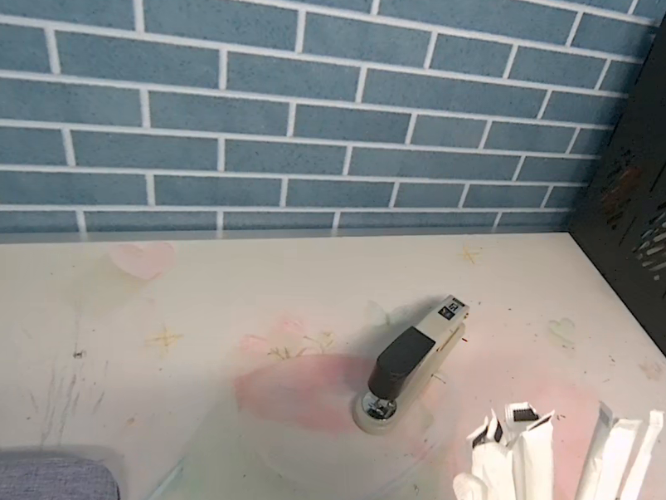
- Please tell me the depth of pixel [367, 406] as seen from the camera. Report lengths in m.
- 0.444 m.
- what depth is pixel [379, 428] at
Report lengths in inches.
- 17.6 in.
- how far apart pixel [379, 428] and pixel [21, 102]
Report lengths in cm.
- 37.0 cm.
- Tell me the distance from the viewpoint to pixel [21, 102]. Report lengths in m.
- 0.503 m.
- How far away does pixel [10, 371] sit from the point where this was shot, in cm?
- 45.6 cm.
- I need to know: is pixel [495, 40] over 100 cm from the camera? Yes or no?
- No.
